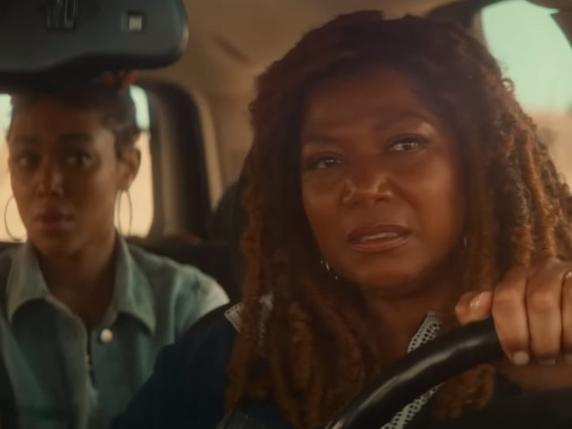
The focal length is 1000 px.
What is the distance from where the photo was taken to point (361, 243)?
95 cm

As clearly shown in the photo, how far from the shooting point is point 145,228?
1.09 metres

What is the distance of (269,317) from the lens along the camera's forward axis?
1.02m

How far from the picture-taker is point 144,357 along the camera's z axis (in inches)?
42.3

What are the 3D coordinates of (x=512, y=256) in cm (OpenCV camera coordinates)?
(21, 4, 94)

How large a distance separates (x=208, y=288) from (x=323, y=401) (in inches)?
7.9

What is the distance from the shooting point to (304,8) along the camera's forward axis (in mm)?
1030

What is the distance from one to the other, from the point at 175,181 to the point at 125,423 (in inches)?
10.4

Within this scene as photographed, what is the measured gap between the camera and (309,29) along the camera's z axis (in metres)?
1.01

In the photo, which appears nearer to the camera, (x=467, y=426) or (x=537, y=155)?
(x=467, y=426)

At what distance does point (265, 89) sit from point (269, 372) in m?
0.29

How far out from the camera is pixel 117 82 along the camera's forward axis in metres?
1.04

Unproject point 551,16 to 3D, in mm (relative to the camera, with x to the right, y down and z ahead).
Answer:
(285, -212, 1075)

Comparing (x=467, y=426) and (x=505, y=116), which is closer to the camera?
(x=467, y=426)

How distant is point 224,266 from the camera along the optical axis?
3.53 ft

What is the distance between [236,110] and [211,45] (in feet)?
0.25

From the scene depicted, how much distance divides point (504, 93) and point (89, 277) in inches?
18.7

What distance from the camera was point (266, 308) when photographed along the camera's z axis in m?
1.03

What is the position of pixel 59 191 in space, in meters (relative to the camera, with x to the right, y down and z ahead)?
(-0.24, -0.02, 1.05)

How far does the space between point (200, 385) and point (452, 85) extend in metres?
0.39

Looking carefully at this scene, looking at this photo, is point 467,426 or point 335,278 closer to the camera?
point 467,426
